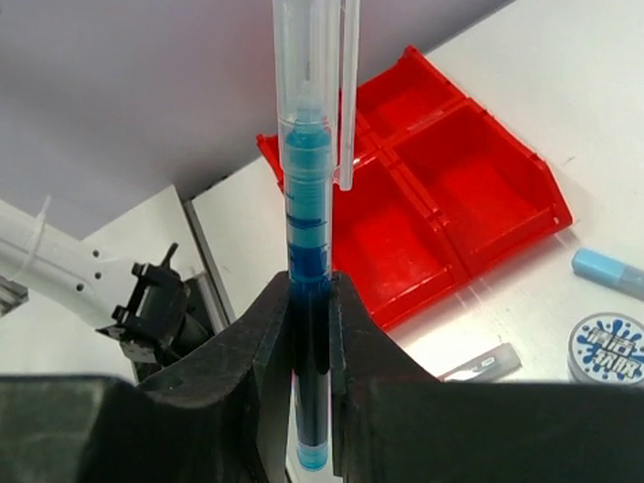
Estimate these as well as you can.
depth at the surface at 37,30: 60.8 centimeters
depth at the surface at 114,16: 63.1 centimeters
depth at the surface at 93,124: 70.9 centimeters
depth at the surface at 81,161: 73.8 centimeters
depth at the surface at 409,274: 59.3 centimeters
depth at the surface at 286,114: 9.8 centimeters
